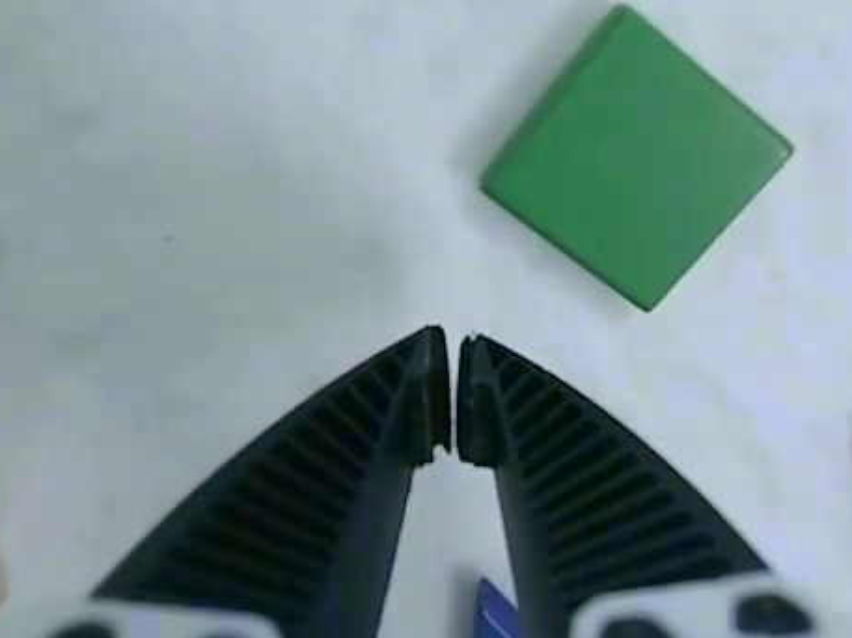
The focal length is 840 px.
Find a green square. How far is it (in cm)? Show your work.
Location: (638, 155)
Endpoints: (560, 249), (708, 74)
Apparent span = sqrt((708 - 560)^2 + (249 - 74)^2) = 229 px
True span: about 3.6 cm
Depth = focal length * true span / apparent span = 840 * 3.6 / 229 = 13.2 cm
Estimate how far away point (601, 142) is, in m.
0.13
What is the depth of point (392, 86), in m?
0.14
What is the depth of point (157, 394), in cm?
15.8
